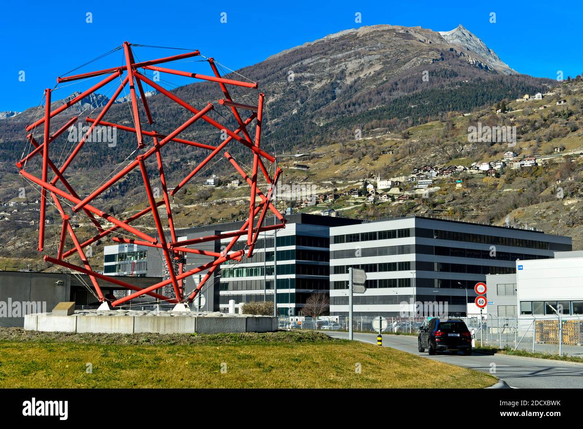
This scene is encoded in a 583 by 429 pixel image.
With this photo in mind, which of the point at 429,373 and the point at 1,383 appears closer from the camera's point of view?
the point at 1,383

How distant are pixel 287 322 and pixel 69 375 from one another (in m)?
62.2

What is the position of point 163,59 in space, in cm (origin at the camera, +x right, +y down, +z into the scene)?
(-585, -705, 3150)

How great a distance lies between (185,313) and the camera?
31.9 m

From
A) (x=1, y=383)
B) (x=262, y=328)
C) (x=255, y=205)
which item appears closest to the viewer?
(x=1, y=383)

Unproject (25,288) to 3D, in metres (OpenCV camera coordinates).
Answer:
(-21.27, 5.91, 55.12)

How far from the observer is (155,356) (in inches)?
739

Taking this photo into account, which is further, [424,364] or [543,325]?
[543,325]

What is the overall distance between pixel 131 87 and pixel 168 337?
11.1 meters

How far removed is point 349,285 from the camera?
2875 centimetres

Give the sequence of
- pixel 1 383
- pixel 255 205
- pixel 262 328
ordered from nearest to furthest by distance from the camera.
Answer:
1. pixel 1 383
2. pixel 262 328
3. pixel 255 205

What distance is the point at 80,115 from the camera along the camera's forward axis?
33.8 meters

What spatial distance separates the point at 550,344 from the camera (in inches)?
1763

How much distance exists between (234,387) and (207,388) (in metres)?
0.67

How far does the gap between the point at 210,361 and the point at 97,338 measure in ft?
26.7

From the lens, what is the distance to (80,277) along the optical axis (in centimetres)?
5984

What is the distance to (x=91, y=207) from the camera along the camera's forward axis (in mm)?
31438

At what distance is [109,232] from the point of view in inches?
1328

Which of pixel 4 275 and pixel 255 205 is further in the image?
pixel 4 275

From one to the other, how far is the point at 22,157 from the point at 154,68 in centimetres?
850

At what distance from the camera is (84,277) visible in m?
65.0

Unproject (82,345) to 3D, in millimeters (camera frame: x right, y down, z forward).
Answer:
(-6915, 4323, 22844)
